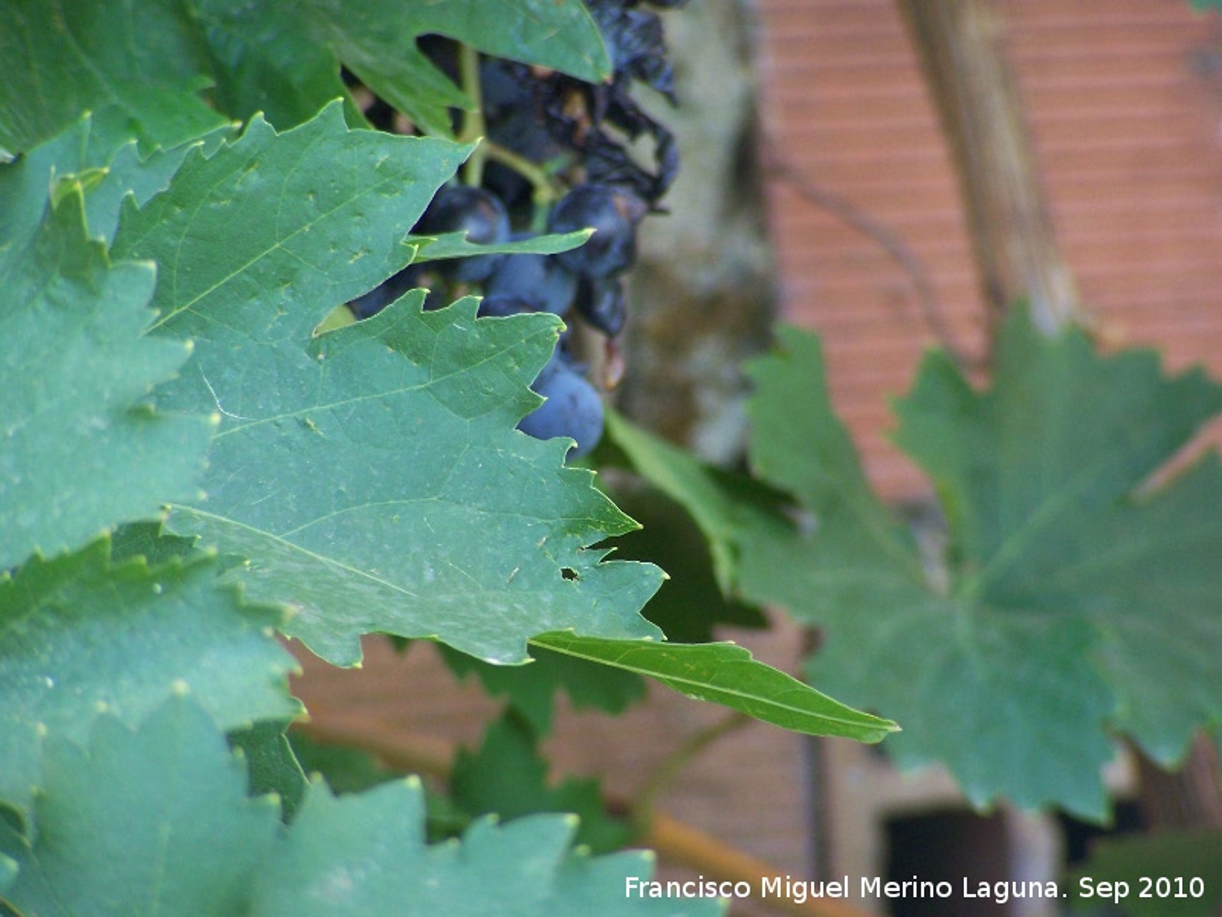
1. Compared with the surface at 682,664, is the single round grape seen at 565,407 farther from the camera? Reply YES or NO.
YES
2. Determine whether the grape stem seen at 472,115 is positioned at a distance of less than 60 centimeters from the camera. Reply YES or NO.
YES
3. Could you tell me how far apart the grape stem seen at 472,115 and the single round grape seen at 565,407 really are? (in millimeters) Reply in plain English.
Between the grape stem seen at 472,115 and the single round grape seen at 565,407, the distance is 51 millimeters.
